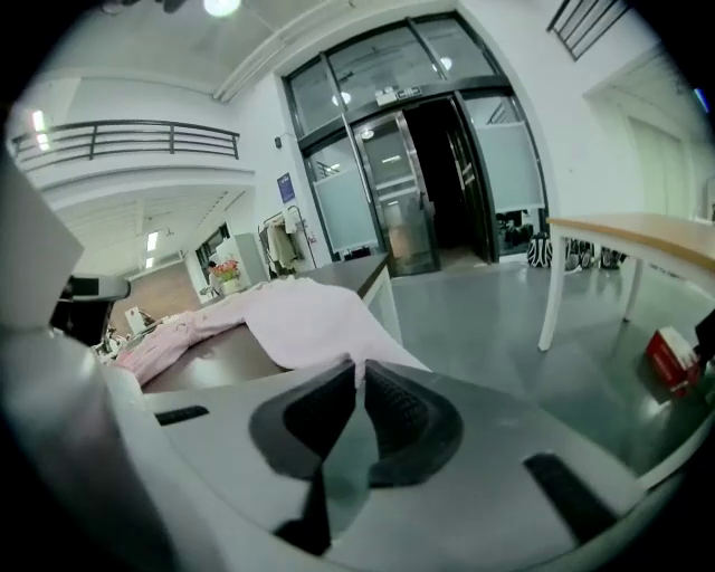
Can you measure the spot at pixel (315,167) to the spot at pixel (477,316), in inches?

124.7 inches

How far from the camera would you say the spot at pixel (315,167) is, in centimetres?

255.3 centimetres

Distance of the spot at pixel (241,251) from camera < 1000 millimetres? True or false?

False

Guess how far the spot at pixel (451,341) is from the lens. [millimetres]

1085 millimetres

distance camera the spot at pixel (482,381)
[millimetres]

717 millimetres

